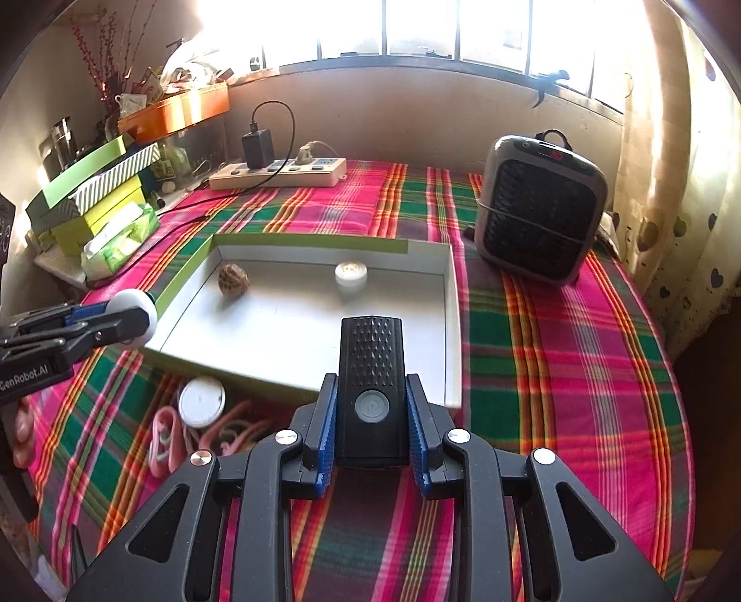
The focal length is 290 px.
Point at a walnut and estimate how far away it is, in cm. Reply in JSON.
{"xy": [232, 279], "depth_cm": 22.6}
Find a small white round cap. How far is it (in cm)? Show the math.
Location: (350, 272)
Edges: (335, 277), (367, 277)
Apparent span = 367 - 335 = 32 px
True span ≈ 2.6 cm
Distance = focal length * true span / apparent span = 290 * 2.6 / 32 = 23.6 cm
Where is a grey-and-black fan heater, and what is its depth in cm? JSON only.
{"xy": [542, 208], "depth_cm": 20.1}
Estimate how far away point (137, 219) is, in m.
0.315
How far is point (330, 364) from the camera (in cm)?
19.8
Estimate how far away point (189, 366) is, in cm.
15.9
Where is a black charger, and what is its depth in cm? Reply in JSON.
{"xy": [257, 148], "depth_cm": 40.0}
